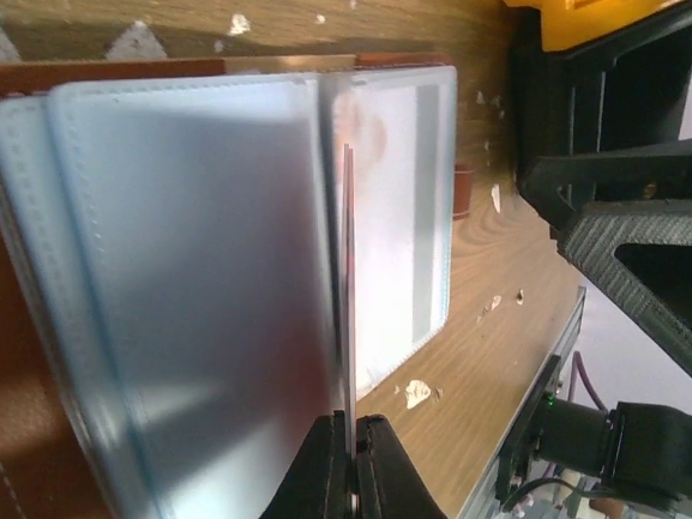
Input: From the camera, how far is point (378, 417) in inches? Reply in plain English.
Output: The depth is 3.5 in.
Input: How far apart, point to point, are point (278, 282) and point (230, 68) in inches? Reply in plain English.
Output: My estimate is 1.8 in.
Input: What is the depth value of point (28, 511) in inches? Reply in plain English.
Output: 2.9 in from the camera.
Input: Which has the larger distance to the camera, point (145, 115) or point (278, 282)? Reply in plain English.
Output: The more distant is point (278, 282).
Input: quick q: point (230, 68) under 2 in from the cam? Return a boolean.
Output: false
Input: So how far is point (145, 115) from point (378, 417) in inches? Reply in plain English.
Output: Estimated: 2.6 in.
